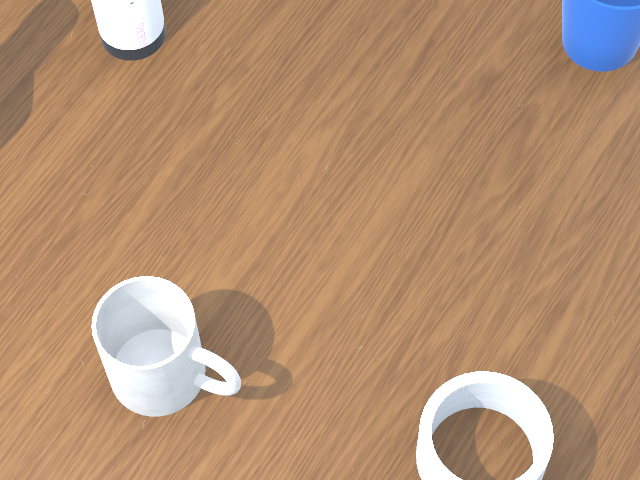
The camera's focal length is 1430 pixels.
1. Tell me the distance from the viewpoint to the mug at [150, 337].
1.076 m
2. Tell me the distance from the viewpoint to the surface at [604, 347].
1.071 m
3. Tell me the distance from the viewpoint to the surface at [346, 98].
1.180 m
4. Tell me the distance from the viewpoint to the surface at [629, 350].
1.070 m
